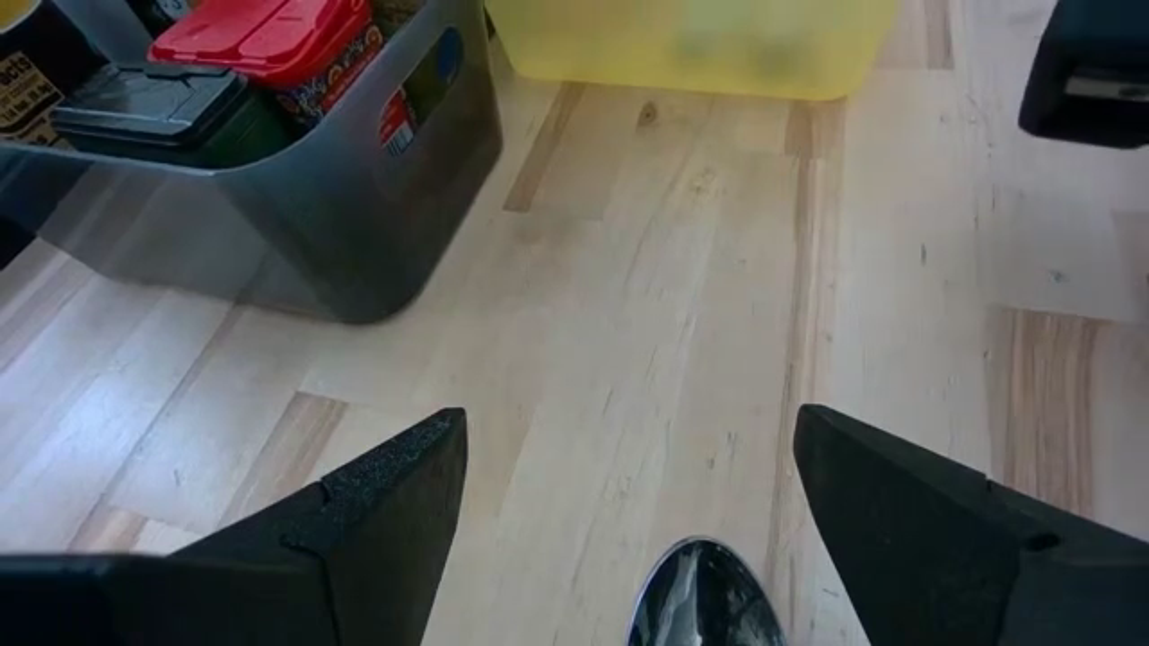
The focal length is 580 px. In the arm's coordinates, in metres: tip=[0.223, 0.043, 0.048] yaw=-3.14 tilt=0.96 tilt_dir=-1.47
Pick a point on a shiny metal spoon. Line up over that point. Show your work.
Shiny metal spoon: pixel (704, 603)
Spot straight below the gripper: (650, 527)
Error right in the image ~ 0.012 m
Error up in the image ~ -0.023 m
Image right, in the arm's axes = (cos(yaw), sin(yaw)) = (cos(-3.14), sin(-3.14)) = (-1.000, -0.002)
Image up, in the arm's axes = (-sin(yaw), cos(yaw)) = (0.002, -1.000)
Move = error right * image right + error up * image up = 0.012 * (-1.000, -0.002) + (-0.023) * (0.002, -1.000) = (-0.012, 0.023) m
Target = tip + move = (0.223, 0.043) + (-0.012, 0.023) = (0.211, 0.066) m
Length of the move = sqrt((-0.012)**2 + 0.023**2) = 0.026 m
Lined up before moving (within 0.02 m)? 0.026 >= 0.02, so no
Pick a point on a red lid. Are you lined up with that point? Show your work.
Red lid: pixel (277, 38)
Spot straight below the gripper: (650, 527)
Error right in the image ~ -0.099 m
Error up in the image ~ 0.125 m
Image right, in the arm's axes = (cos(yaw), sin(yaw)) = (cos(-3.14), sin(-3.14)) = (-1.000, -0.002)
Image up, in the arm's axes = (-sin(yaw), cos(yaw)) = (0.002, -1.000)
Move = error right * image right + error up * image up = -0.099 * (-1.000, -0.002) + 0.125 * (0.002, -1.000) = (0.099, -0.125) m
Target = tip + move = (0.223, 0.043) + (0.099, -0.125) = (0.322, -0.082) m
Length of the move = sqrt(0.099**2 + (-0.125)**2) = 0.159 m
Lined up (within 0.02 m)? 0.159 >= 0.02, so no
